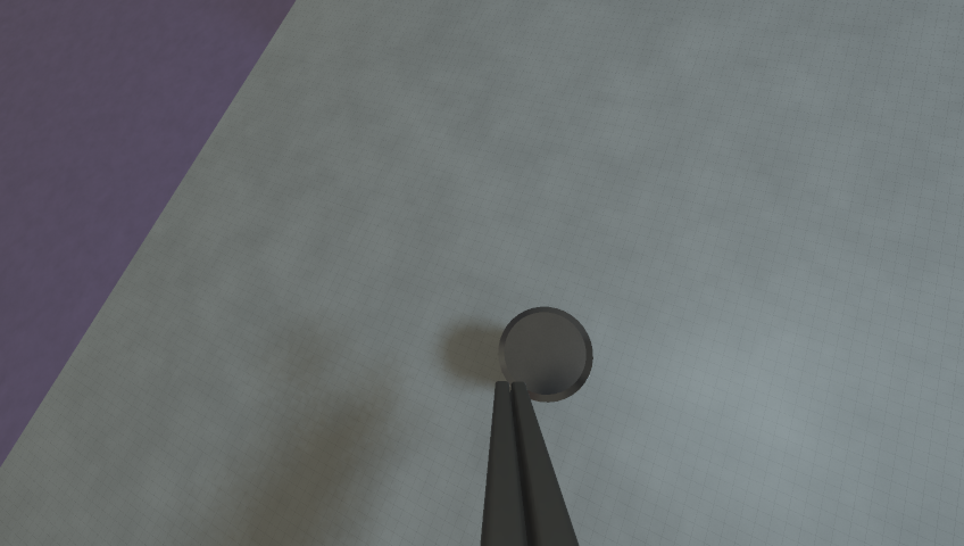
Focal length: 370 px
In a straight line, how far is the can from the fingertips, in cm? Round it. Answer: 9 cm
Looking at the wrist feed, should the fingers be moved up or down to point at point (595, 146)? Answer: Up
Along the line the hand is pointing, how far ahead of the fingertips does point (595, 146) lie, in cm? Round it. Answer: 31 cm
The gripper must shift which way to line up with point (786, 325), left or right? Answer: Right
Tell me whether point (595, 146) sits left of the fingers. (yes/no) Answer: No
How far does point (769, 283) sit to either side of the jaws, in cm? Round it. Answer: 24 cm to the right
